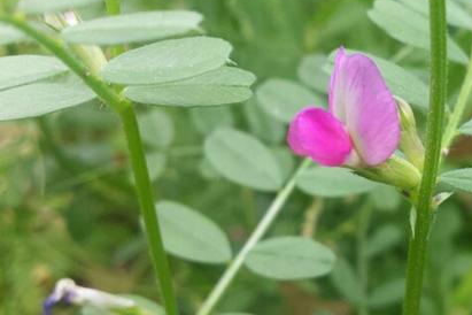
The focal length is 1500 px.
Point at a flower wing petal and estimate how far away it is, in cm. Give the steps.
Location: (364, 107)
Opposite edges: (341, 48), (384, 160)
Apparent size = √((384 − 341)² + (160 − 48)²) = 120 px
Real size ≈ 1.7 cm
Distance from the camera = focal length × real size / apparent size = 1500 × 1.7 / 120 = 21.2 cm
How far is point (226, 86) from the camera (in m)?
0.225
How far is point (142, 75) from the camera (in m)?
0.210
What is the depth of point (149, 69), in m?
0.211
